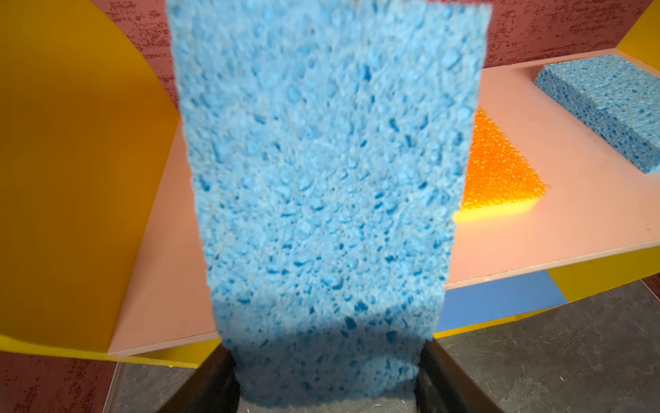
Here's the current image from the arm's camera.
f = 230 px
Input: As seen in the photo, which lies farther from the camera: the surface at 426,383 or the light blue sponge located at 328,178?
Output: The surface at 426,383 is more distant.
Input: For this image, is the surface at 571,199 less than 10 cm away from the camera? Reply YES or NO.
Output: NO
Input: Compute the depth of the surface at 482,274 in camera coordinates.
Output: Roughly 0.137 m.
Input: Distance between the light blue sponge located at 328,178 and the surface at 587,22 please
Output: Straight line: 0.643 m.
